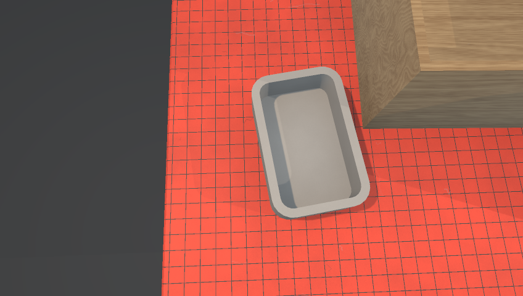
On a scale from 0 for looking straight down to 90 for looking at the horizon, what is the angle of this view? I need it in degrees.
15°
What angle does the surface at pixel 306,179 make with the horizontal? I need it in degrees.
0°
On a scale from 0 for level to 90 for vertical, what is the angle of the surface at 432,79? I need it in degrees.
90°
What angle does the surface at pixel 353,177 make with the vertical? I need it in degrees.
0°
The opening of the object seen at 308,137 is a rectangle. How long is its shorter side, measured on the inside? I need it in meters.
0.062 metres
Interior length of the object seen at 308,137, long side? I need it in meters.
0.102 metres
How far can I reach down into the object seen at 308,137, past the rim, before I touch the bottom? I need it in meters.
0.027 metres
